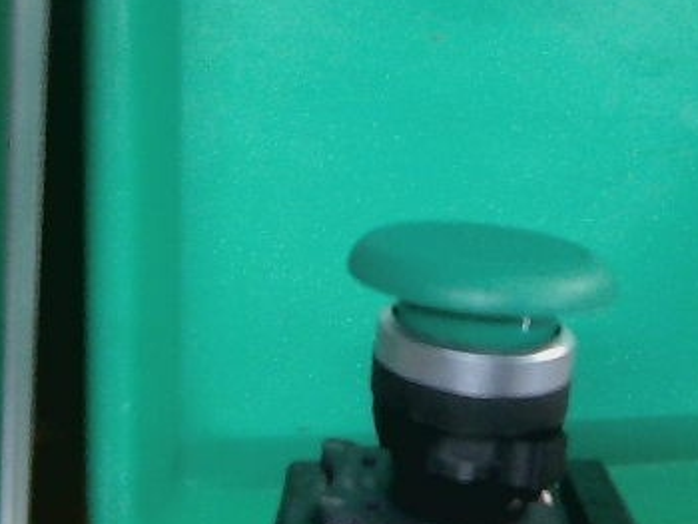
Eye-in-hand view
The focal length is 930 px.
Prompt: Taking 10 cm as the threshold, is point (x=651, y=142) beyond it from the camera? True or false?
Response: true

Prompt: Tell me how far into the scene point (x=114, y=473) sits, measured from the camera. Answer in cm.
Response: 23 cm

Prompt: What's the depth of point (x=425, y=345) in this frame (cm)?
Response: 13 cm

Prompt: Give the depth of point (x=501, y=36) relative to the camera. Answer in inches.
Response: 10 in

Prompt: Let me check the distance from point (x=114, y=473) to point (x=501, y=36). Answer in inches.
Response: 6 in

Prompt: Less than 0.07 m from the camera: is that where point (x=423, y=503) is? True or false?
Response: false

